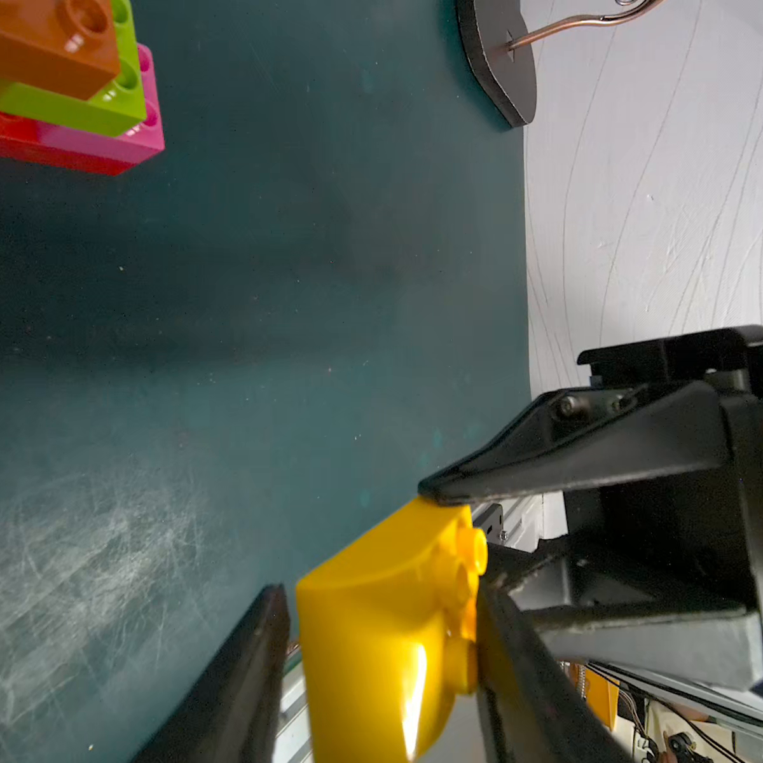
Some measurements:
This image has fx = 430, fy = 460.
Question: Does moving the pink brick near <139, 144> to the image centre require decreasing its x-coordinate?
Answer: No

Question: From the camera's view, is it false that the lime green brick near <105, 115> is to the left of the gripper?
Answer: No

